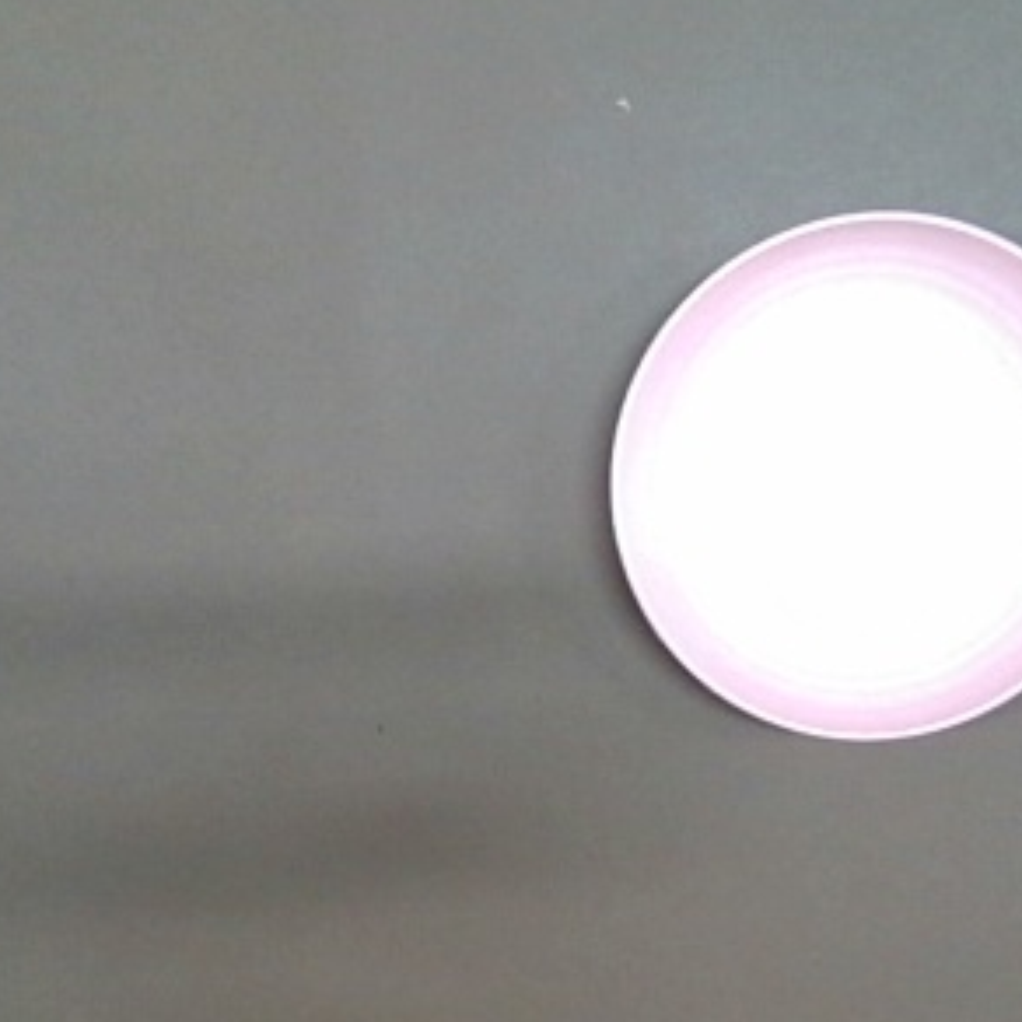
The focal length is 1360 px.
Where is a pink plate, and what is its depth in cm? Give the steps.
Location: (880, 439)
Endpoints: (876, 215), (876, 736)
Span in the image = 736 − 215 = 521 px
Physical span ≈ 19.6 cm
Distance = focal length × physical span ÷ span in the image = 1360 × 19.6 ÷ 521 = 51.2 cm
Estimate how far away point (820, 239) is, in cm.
49.8
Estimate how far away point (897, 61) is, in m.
0.495
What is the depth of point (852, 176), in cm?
50.4
